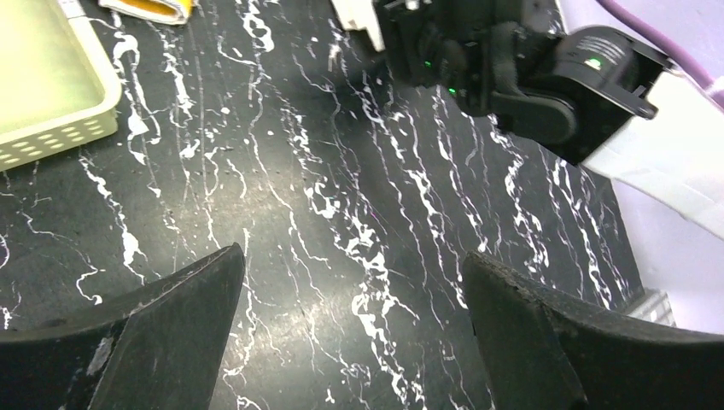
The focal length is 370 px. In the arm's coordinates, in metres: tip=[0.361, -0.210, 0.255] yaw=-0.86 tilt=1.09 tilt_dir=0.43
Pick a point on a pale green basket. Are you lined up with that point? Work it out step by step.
Pale green basket: pixel (59, 79)
Spot straight below the gripper: (240, 259)
Offset right in the image: about -0.157 m
Offset up in the image: about 0.149 m
Image right, in the arm's axes = (cos(yaw), sin(yaw)) = (cos(-0.86), sin(-0.86)) = (0.652, -0.758)
Image up, in the arm's axes = (-sin(yaw), cos(yaw)) = (0.758, 0.652)
Move = offset right * image right + offset up * image up = -0.157 * (0.652, -0.758) + 0.149 * (0.758, 0.652) = (0.011, 0.216) m
New position = tip + move = (0.361, -0.210) + (0.011, 0.216) = (0.372, 0.006) m
Distance to move = sqrt(0.011^2 + 0.216^2) = 0.216 m
Lined up (within 0.02 m)? 0.216 >= 0.02, so no
